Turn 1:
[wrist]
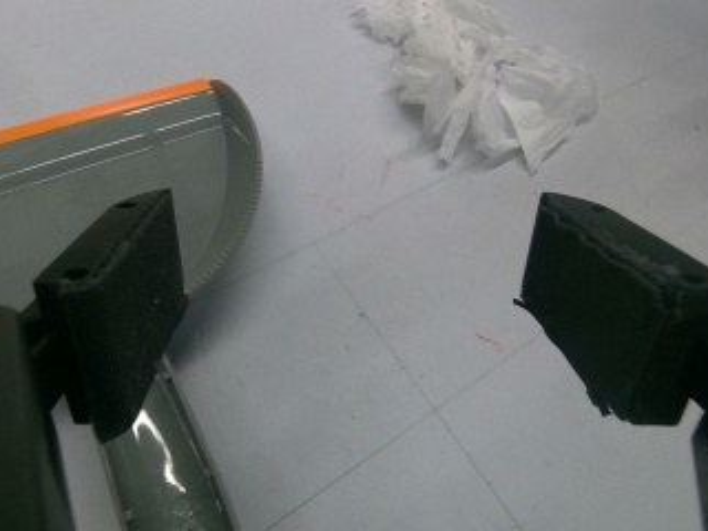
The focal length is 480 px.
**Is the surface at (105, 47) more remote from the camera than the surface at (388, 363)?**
Yes

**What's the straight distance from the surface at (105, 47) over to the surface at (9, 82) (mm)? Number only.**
55

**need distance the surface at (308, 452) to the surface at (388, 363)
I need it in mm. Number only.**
48

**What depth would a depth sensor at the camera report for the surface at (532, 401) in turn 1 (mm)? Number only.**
201

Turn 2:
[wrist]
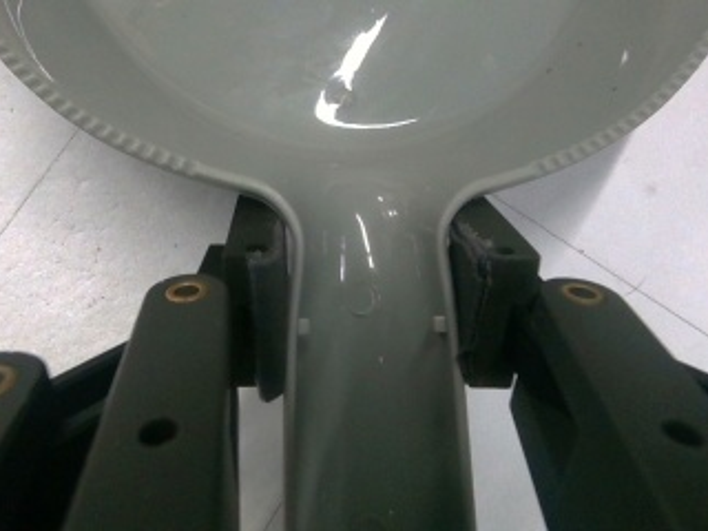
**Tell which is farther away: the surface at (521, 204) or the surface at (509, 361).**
surface at (521, 204)

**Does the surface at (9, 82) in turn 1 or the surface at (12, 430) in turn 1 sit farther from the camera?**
surface at (9, 82) in turn 1

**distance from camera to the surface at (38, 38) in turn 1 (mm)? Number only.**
265

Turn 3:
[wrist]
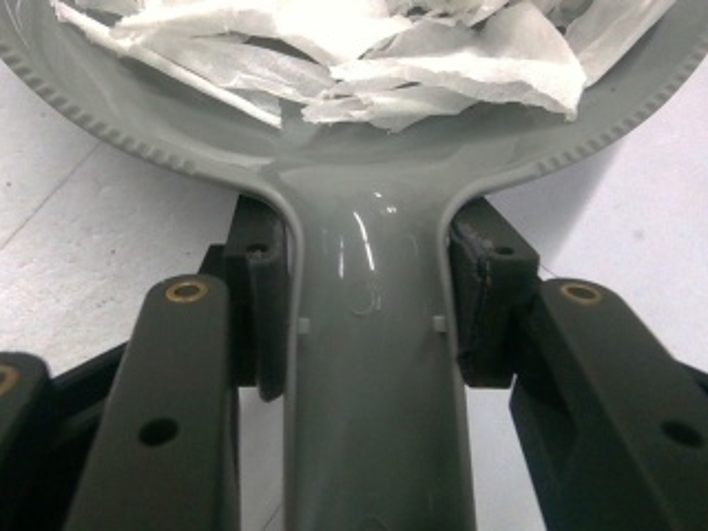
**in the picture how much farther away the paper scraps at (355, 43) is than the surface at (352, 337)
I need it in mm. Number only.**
23

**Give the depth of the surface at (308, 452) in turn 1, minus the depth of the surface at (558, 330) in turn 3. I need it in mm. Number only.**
109

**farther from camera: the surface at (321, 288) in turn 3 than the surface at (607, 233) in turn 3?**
No

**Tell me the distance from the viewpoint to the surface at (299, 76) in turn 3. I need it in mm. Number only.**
111

